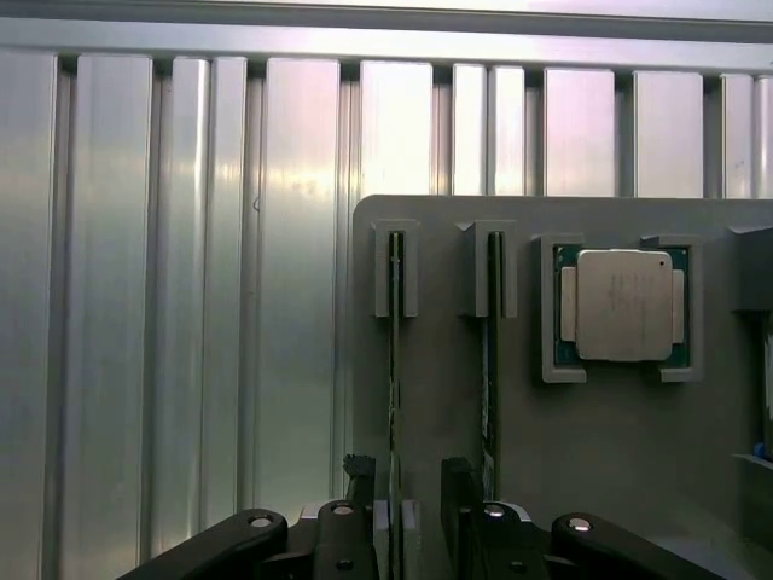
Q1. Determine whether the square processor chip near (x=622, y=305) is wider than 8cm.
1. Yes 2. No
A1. 2

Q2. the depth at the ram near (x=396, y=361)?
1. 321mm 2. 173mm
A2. 2

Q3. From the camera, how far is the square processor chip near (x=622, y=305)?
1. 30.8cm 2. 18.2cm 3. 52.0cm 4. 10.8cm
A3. 2

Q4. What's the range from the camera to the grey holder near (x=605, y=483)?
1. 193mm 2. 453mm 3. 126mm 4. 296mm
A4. 1

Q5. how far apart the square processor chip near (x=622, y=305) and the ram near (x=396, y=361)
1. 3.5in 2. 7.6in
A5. 1

